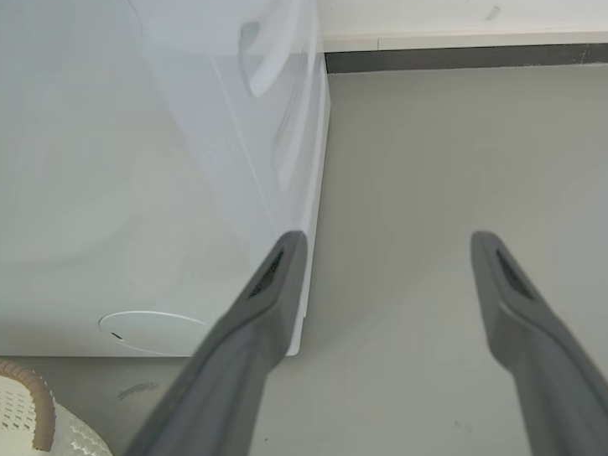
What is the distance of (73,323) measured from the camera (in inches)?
16.51

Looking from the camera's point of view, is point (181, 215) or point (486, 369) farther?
point (486, 369)

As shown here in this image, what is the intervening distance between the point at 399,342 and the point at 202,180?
0.313 metres

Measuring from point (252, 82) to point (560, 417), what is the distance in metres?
0.312

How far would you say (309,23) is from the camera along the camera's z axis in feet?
1.935

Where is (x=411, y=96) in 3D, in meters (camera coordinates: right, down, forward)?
(0.199, -0.247, 0.747)

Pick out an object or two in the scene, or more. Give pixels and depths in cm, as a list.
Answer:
- washing machine (100,175): 25.3 cm

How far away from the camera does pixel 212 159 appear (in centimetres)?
25.0

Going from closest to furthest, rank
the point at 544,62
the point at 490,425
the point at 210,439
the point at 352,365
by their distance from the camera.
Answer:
the point at 210,439, the point at 490,425, the point at 352,365, the point at 544,62

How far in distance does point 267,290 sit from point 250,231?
21.7cm

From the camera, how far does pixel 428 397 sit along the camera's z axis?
1.371 ft

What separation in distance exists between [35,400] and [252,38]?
31.3cm

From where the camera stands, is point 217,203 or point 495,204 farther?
point 495,204

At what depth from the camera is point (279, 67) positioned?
407 millimetres

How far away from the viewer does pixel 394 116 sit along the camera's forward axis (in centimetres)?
71.8

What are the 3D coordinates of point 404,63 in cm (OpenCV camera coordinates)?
(19.8, -32.9, 79.3)

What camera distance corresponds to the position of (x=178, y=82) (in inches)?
8.33

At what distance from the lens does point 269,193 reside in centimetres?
35.8
